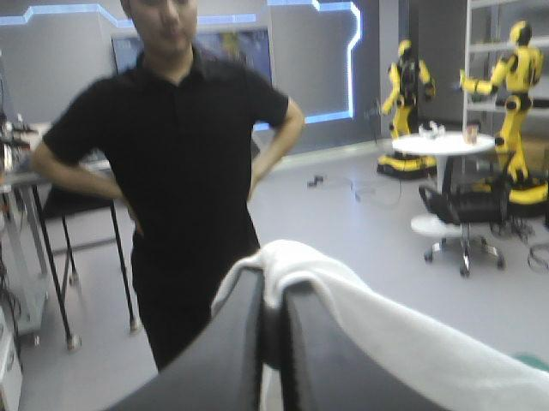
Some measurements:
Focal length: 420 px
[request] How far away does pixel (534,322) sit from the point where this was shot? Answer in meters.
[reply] 2.27 meters
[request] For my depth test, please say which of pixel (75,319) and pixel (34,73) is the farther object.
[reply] pixel (34,73)
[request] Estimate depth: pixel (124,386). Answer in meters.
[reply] 2.27 meters
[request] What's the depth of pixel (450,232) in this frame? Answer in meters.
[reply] 3.21 meters
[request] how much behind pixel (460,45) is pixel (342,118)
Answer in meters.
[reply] 1.06 meters
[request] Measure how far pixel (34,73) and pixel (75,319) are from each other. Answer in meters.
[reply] 3.05 meters
